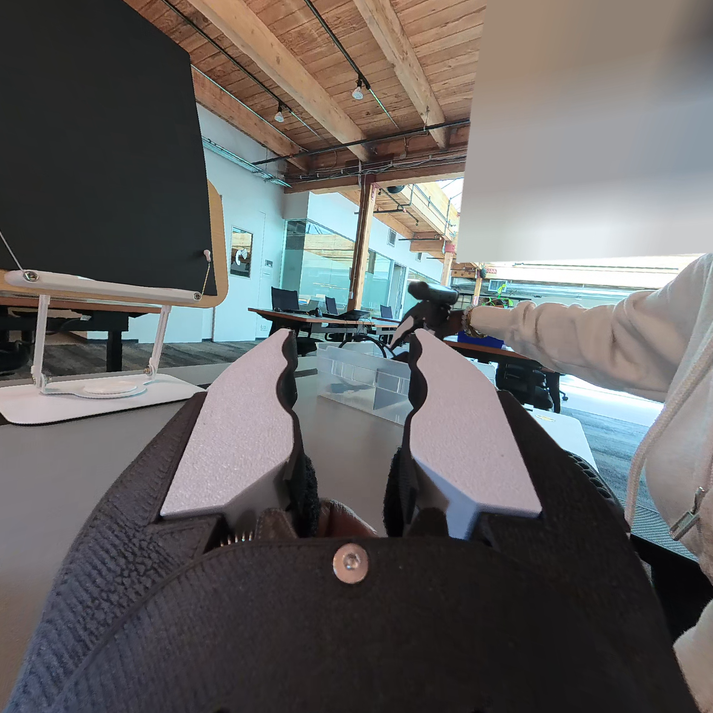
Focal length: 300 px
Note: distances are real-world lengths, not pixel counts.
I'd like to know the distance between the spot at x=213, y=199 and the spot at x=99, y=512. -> 0.620 metres
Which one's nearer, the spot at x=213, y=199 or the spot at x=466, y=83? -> the spot at x=213, y=199
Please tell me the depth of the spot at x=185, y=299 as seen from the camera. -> 0.477 metres
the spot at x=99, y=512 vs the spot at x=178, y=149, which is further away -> the spot at x=178, y=149
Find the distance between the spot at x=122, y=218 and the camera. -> 0.418 metres
